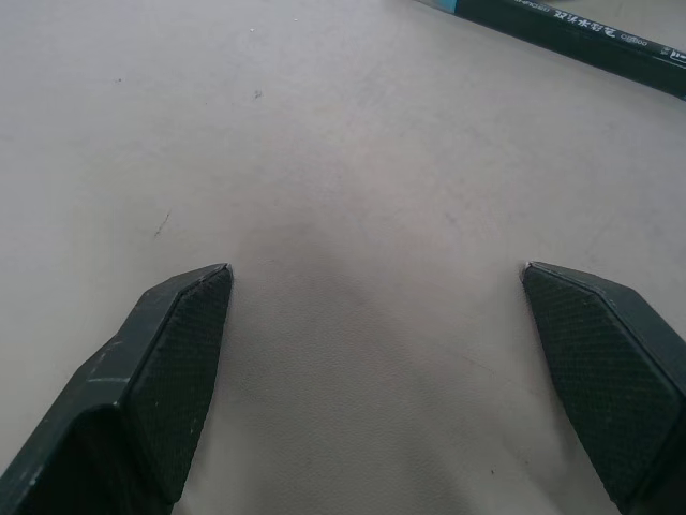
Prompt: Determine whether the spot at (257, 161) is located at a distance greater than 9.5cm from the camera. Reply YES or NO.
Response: YES

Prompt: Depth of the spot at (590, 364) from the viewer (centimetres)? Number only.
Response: 7.3

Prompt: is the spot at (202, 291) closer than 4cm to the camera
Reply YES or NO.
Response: NO

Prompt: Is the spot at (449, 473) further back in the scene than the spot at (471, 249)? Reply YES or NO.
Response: NO

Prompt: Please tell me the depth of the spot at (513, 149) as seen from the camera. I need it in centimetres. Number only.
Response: 11.8

